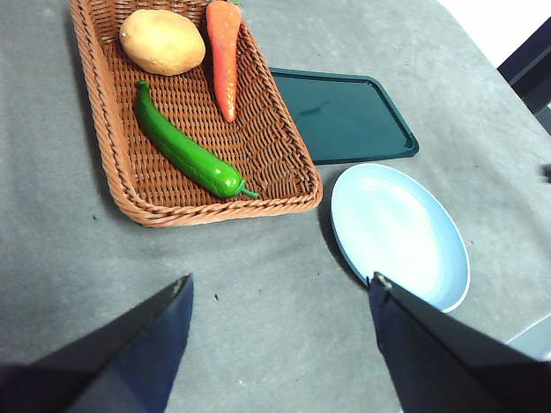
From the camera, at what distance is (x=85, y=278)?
0.307 metres

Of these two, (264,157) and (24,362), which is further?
(264,157)

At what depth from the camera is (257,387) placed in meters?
0.322

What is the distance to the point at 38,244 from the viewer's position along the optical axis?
1.002 feet

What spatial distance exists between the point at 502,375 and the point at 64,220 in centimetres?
33.0

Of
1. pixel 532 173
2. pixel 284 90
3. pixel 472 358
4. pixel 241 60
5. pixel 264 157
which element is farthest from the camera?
pixel 532 173

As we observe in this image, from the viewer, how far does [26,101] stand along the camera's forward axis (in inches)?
14.31

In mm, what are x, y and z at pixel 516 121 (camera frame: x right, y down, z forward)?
(514, -181, 850)

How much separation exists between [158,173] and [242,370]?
18.9 cm

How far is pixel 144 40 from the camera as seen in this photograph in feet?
1.298

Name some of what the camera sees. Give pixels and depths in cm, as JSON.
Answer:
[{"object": "potato", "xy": [162, 40], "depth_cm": 40.1}, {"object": "brown wicker basket", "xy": [100, 143], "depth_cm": 30.9}, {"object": "carrot", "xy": [225, 51], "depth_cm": 44.5}, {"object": "green pepper", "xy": [183, 152], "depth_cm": 36.8}, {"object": "dark green tray", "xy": [342, 117], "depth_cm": 56.9}]

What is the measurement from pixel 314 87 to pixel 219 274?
0.337 m

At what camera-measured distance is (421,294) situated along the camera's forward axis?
1.497 ft

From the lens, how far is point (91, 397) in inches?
2.90

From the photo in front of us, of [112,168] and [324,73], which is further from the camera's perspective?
[324,73]

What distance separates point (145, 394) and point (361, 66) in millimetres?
673

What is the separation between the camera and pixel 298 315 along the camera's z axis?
37.1cm

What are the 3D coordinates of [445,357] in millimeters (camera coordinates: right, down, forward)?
(35, 31, 83)
